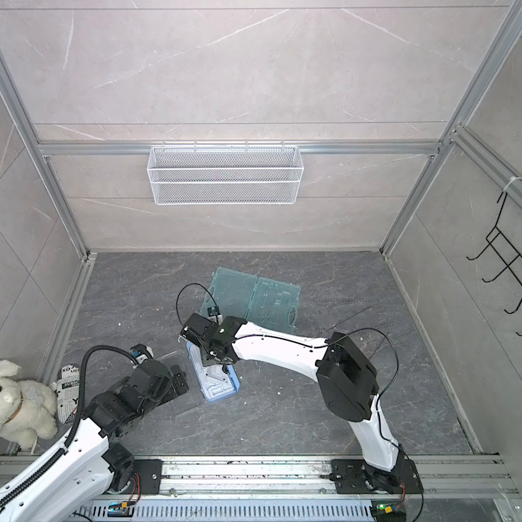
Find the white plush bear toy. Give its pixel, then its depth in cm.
(28, 412), 76.2 cm
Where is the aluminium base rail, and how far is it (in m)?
(182, 477), 0.765 m
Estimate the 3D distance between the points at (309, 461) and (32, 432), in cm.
69.3
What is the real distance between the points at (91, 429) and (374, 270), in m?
1.057
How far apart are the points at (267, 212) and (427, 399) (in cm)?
74.5
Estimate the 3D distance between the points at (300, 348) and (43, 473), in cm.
44.1
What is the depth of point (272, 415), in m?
0.845
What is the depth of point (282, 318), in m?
1.026
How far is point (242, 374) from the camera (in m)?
0.918
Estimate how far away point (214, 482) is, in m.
0.745
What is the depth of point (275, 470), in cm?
76.8
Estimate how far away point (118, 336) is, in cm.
100.2
